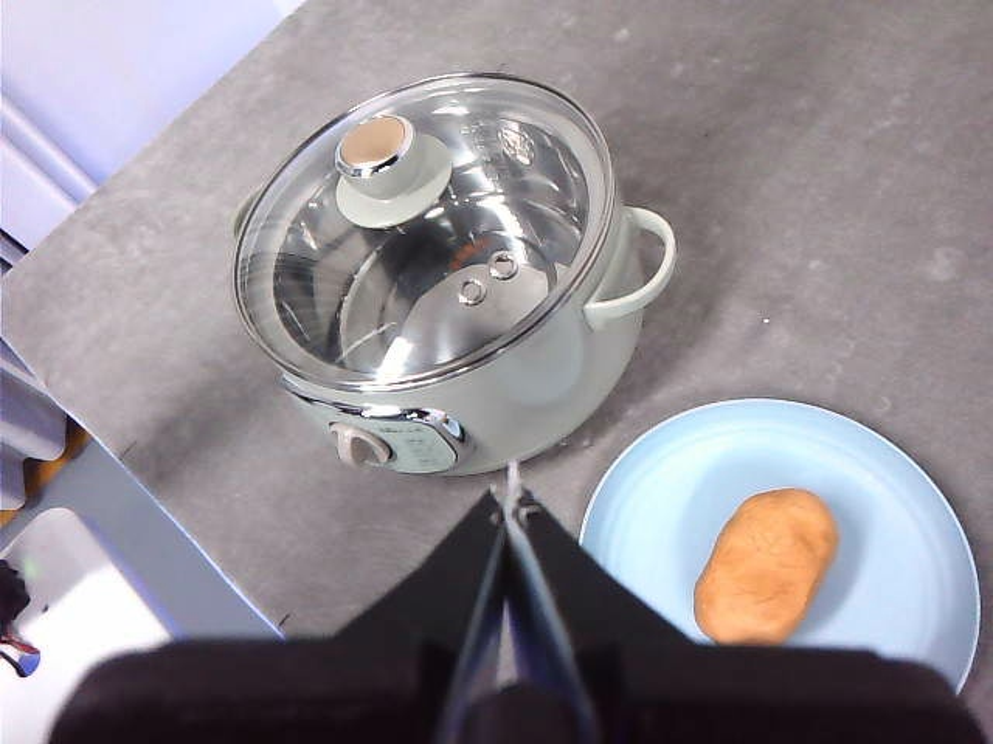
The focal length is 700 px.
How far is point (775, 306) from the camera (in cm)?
47.7
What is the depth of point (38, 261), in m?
0.740
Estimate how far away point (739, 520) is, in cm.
36.2
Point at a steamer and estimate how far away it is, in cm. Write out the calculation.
Location: (466, 388)
Opposite edges: (291, 393), (611, 160)
Size in pixels = √((611 - 291)² + (393 - 160)²) = 396 px
Physical size ≈ 22.6 cm
Distance = focal length · physical size / size in pixels = 700 · 22.6 / 396 = 39.9 cm
